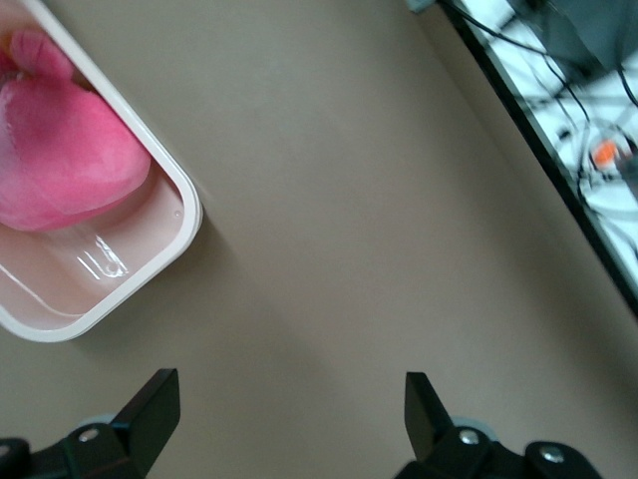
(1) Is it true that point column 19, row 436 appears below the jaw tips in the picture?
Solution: Yes.
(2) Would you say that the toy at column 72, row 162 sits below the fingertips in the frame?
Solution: No.
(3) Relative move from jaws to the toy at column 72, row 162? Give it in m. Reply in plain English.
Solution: 0.248 m left, 0.114 m up and 0.254 m forward in the hand's frame.
